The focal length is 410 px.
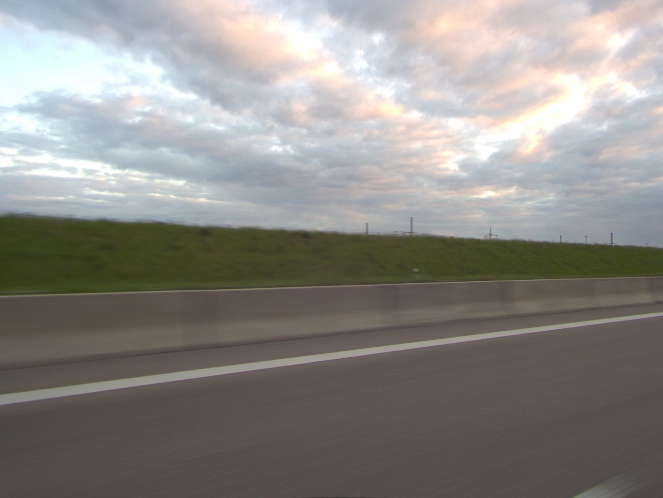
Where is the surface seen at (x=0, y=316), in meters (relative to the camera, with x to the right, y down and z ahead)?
(-3.98, 0.78, 5.01)

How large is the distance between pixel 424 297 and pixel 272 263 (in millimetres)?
22764

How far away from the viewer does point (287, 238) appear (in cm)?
3427

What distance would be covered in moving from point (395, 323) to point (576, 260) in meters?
52.2

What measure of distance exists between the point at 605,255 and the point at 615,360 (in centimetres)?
6108

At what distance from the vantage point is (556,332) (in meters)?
7.49

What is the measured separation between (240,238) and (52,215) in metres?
12.3

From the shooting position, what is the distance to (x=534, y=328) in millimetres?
7932

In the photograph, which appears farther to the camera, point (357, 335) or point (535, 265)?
point (535, 265)

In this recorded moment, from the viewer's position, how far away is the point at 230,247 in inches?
1200

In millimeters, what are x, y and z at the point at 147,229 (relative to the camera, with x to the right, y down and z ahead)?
(-12965, -1314, 29209)

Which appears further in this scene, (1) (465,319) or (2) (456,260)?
(2) (456,260)

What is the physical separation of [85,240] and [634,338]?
93.7 ft

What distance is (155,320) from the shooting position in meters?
5.81

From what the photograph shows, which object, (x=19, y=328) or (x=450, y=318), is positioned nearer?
(x=19, y=328)

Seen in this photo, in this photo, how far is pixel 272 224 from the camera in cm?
3573

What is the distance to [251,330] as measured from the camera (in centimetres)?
638

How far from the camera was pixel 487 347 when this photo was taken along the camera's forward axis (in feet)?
20.5

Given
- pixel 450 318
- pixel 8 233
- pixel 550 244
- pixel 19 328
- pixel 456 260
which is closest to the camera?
pixel 19 328

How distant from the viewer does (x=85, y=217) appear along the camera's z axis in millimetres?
28549

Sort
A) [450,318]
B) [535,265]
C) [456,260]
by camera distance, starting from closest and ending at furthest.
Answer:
[450,318] → [456,260] → [535,265]

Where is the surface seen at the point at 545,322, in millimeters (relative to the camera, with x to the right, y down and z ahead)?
(4590, 1514, 8590)

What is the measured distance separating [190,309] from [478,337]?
4722 millimetres
